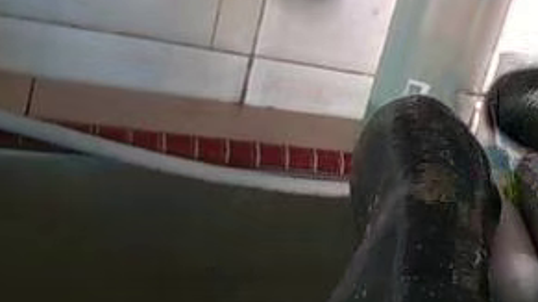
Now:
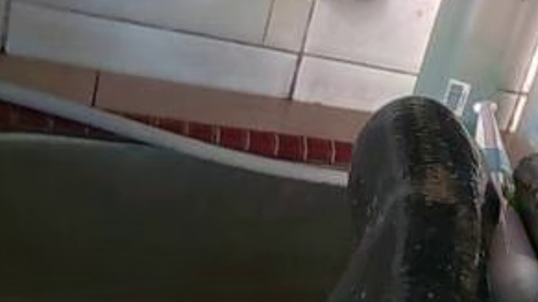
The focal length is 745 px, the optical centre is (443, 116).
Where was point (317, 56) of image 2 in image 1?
[269, 58]
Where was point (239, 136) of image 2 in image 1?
[187, 143]
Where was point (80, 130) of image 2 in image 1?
[12, 141]
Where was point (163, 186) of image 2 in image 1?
[105, 198]
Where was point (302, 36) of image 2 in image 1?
[252, 37]
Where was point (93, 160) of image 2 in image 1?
[27, 173]
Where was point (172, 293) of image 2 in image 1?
out of view
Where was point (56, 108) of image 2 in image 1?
out of view
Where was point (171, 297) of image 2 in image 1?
out of view
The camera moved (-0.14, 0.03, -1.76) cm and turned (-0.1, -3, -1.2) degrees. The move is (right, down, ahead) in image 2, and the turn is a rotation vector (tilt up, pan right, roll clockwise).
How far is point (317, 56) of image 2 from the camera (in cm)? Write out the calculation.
Match in image 1: (269, 58)
Lens distortion: small
Corrected for the turn = (269, 58) rotated by (0.1, 3, 1.2) degrees = (311, 54)
Parallax in x = 311 − 317 = -6 px, too small to triangulate
Estimated depth ≈ 56.6 cm
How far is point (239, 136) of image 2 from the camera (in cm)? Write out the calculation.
Match in image 1: (187, 143)
Lens distortion: small
Corrected for the turn = (187, 143) rotated by (0.1, 3, 1.2) degrees = (229, 136)
Parallax in x = 229 − 239 = -10 px
Pixels from centre = 229 − 443 = -214 px
Depth = (focal length × move right − pixels from centre × move ahead) ÷ parallax = (745 × (-0.14) − (-214) × (-1.76)) ÷ (-10) = (-104.3 − 376.64) ÷ (-10) = -480.94 ÷ (-10) = 48.1 cm
